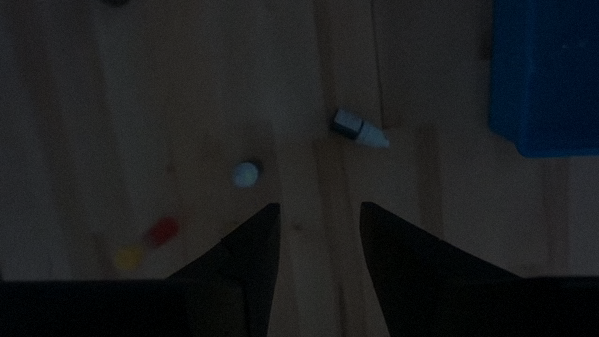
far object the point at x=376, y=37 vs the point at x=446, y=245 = The point at x=376, y=37
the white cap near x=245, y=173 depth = 216 mm
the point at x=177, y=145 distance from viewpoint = 254 mm
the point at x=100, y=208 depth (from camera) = 266 mm
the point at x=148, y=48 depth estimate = 243 mm
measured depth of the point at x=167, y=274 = 273 mm
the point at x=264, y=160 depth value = 253 mm
